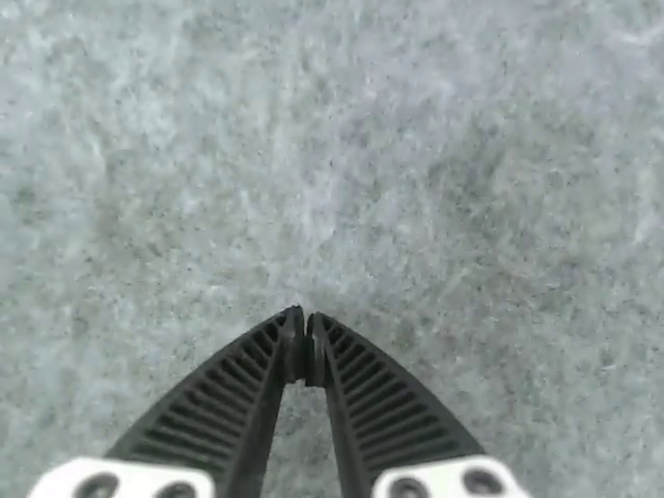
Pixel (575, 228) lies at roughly 15.2 cm from the camera.
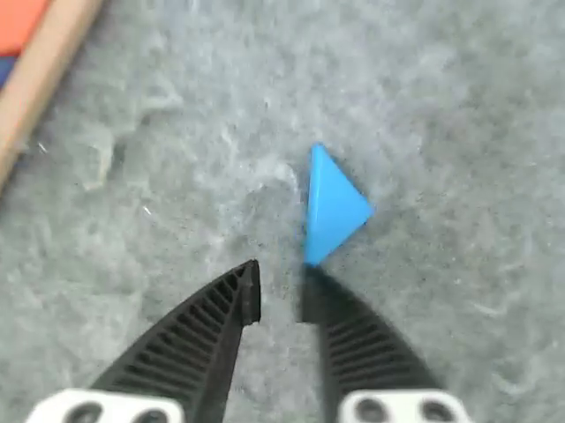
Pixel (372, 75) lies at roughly 15.5 cm from the camera.
